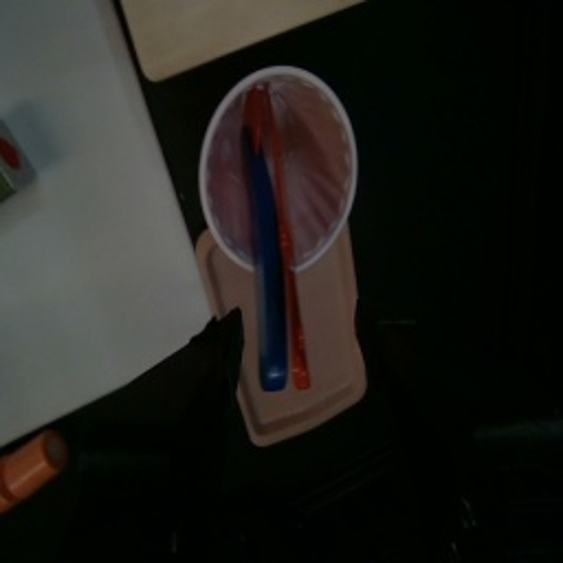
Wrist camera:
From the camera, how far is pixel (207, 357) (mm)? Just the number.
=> 102
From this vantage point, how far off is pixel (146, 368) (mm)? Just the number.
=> 365
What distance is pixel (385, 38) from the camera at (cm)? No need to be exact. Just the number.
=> 31
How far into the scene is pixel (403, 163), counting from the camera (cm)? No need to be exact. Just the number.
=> 36
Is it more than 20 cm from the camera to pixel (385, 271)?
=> yep
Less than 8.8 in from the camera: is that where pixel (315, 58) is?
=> nope
